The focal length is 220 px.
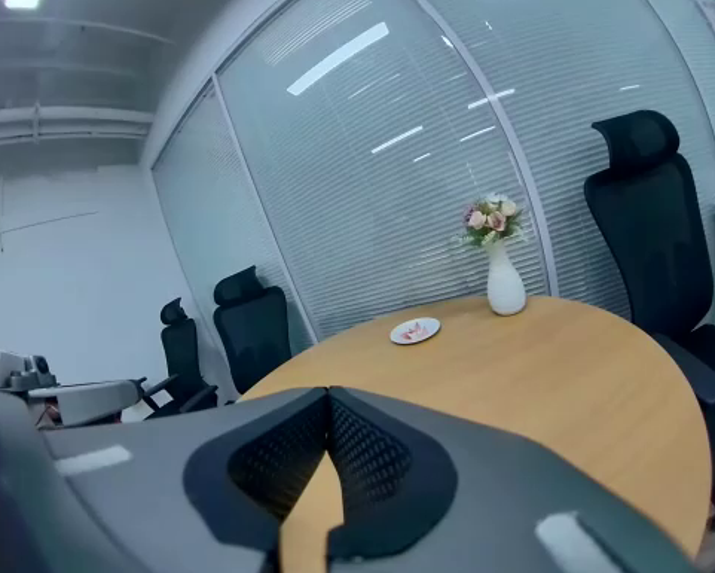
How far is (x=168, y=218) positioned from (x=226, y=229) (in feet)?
2.56

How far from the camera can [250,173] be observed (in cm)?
98.2

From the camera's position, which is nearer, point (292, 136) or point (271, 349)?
point (292, 136)

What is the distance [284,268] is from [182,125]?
4.329ft

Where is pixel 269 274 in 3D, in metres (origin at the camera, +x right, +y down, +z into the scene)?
(-0.463, -0.062, 1.127)

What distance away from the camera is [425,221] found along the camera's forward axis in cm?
79.4

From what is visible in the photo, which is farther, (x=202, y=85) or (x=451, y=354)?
(x=202, y=85)

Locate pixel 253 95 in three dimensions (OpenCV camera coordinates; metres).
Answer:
(-0.499, -0.966, 0.839)

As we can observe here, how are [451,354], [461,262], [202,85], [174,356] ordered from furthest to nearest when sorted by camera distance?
[174,356]
[202,85]
[461,262]
[451,354]

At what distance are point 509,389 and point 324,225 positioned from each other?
854 mm

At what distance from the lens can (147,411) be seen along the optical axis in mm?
1135

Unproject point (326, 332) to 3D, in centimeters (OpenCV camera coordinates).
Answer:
(-15.8, 23.9, 113.5)

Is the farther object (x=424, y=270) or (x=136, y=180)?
(x=136, y=180)

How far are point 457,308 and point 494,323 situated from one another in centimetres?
17.4

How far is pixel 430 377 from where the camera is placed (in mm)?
453

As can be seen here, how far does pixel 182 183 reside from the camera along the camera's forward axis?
1.20m

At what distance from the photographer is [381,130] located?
734mm

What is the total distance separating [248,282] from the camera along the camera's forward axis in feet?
3.51

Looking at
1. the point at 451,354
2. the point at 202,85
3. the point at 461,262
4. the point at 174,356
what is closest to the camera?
the point at 451,354

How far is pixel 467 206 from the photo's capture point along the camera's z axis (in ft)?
2.38

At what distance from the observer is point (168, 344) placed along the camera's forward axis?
1314 mm

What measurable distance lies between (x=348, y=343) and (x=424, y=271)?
392 millimetres

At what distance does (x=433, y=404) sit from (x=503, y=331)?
263mm
